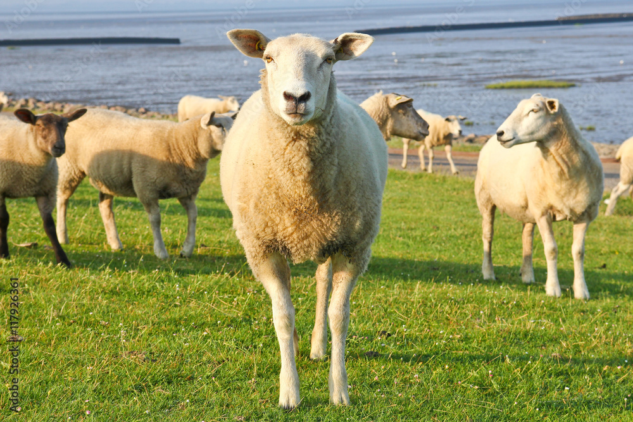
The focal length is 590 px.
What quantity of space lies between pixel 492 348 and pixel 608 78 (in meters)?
49.5

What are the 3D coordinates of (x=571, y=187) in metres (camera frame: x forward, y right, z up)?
(6.88, 2.98, 0.27)

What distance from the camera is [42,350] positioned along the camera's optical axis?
405cm

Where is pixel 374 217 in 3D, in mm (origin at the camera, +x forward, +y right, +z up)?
(3883, 383, -46)

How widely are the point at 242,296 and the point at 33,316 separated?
1714 mm

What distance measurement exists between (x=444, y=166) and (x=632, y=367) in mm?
16774

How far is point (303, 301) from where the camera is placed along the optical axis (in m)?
5.49

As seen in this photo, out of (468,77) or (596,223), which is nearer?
(596,223)

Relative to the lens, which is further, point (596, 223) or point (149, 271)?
point (596, 223)

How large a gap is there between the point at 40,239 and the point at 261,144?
14.9 ft

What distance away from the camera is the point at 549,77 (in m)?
49.5

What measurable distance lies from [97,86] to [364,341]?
162ft

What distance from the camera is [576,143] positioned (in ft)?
22.5

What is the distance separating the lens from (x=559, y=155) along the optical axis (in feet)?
22.5

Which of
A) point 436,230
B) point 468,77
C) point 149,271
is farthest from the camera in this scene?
point 468,77

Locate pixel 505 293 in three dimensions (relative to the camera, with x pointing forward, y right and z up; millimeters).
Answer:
(6387, 2055, -902)

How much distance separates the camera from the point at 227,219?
9945mm

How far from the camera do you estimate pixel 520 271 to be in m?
8.26

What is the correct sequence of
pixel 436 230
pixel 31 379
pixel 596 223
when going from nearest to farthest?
pixel 31 379, pixel 436 230, pixel 596 223

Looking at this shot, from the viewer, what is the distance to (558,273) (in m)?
8.50

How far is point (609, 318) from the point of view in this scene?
19.4 ft

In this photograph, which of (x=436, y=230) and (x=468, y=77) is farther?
(x=468, y=77)

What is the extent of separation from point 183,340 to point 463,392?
2.04 m
